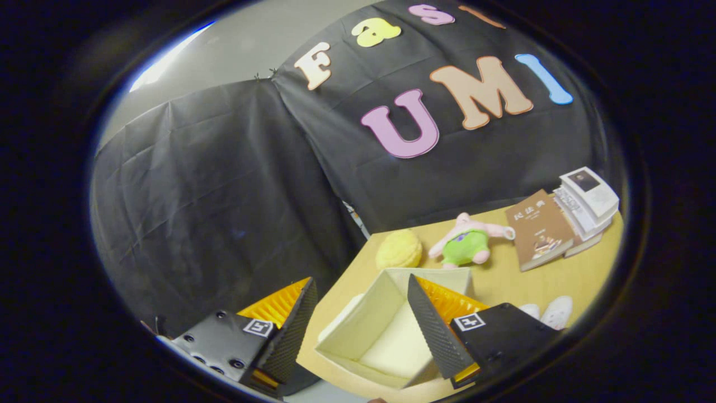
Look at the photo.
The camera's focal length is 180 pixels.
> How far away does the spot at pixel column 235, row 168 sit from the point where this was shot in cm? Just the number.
67.6
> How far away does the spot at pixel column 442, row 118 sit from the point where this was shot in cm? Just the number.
61.2
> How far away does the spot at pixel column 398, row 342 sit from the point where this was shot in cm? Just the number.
32.1
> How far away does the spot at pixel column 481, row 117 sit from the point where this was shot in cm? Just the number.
51.8
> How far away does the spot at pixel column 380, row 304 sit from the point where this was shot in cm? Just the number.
36.2
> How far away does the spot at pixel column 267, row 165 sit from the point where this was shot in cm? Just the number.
78.7
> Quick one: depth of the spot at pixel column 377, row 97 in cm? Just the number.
68.8
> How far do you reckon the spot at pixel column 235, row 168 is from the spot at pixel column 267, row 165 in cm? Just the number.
16.2
